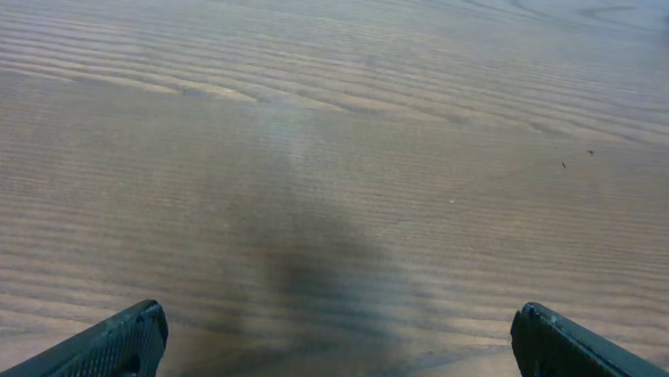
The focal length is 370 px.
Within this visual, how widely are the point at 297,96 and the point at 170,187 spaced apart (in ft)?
0.41

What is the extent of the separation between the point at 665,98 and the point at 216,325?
0.49 m

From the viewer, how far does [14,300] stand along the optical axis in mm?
188

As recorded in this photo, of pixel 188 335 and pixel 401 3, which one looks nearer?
pixel 188 335

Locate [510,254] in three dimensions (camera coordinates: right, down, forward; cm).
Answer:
(11.7, 4.4, 24.2)

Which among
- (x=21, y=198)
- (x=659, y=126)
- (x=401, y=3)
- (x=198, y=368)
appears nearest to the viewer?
(x=198, y=368)

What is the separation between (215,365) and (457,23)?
41.4cm

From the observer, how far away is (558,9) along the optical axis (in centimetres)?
47.7

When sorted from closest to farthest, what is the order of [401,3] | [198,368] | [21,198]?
[198,368] < [21,198] < [401,3]

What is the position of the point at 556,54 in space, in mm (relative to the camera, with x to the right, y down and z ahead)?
(250, -151, 408)

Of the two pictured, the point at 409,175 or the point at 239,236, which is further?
the point at 409,175

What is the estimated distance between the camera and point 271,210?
0.783 feet

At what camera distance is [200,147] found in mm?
262

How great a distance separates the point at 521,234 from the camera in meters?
0.25

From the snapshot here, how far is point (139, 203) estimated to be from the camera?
229 mm

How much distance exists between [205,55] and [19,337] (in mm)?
239

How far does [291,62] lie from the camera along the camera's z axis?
333 millimetres

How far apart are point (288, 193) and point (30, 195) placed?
0.15m

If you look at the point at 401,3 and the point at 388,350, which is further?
the point at 401,3

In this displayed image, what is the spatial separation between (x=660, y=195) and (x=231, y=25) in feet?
1.33

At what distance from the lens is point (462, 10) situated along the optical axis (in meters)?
0.44

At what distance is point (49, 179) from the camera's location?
231mm

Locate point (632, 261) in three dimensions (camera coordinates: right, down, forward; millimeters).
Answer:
(210, 51, 252)
